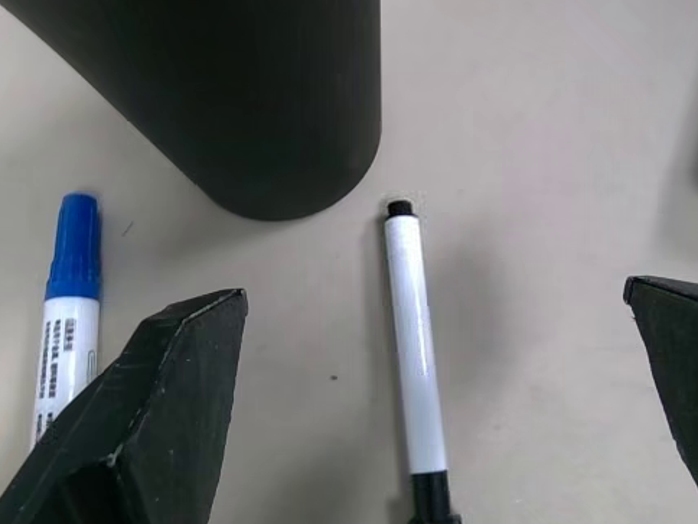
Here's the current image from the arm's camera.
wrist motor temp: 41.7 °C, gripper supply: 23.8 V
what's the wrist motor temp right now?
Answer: The wrist motor is at 41.7 °C.
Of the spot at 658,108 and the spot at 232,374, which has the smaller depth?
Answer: Measured from the camera, the closer of the spot at 658,108 and the spot at 232,374 is the spot at 232,374.
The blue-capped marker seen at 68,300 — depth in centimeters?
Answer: From where the picture was taken, the blue-capped marker seen at 68,300 is about 14.6 centimetres away.
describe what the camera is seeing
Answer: Two dark gripper fingers over a pale surface with two white-bodied markers on it, and a large dark rounded object at the top of the view.
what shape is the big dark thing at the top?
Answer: cylindrical with a rounded end
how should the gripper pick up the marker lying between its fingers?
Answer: Close the fingers gently across the middle of its barrel so it doesn't roll or slip.
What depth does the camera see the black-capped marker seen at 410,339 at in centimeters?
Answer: Seen from the camera, the black-capped marker seen at 410,339 lies at a depth of 13.9 centimetres.
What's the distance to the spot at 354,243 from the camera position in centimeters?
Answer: Looking through the camera, the spot at 354,243 is about 15.5 centimetres away.
